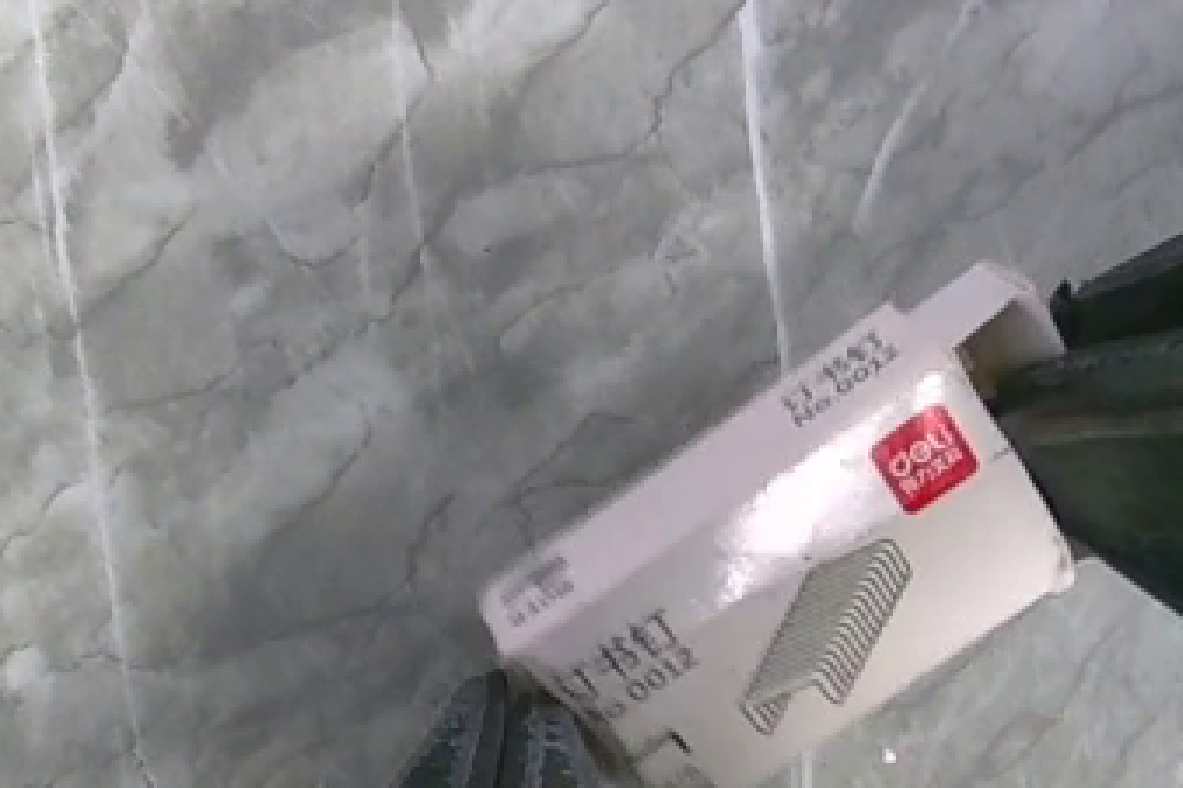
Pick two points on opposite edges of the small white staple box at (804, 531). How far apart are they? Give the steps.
Actual size ≈ 3.4 cm
Opposite edges: (731, 417), (905, 688)
Apparent size = √((905 − 731)² + (688 − 417)²) = 322 px
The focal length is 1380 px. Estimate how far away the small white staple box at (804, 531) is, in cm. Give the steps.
Distance = focal length × actual size / apparent size = 1380 × 3.4 / 322 = 14.6 cm
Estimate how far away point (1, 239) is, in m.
0.129
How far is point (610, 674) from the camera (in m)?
0.138
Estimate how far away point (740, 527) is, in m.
0.134
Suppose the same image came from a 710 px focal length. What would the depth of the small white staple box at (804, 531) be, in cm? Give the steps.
Distance = focal length × actual size / apparent size = 710 × 3.4 / 322 = 7.5 cm
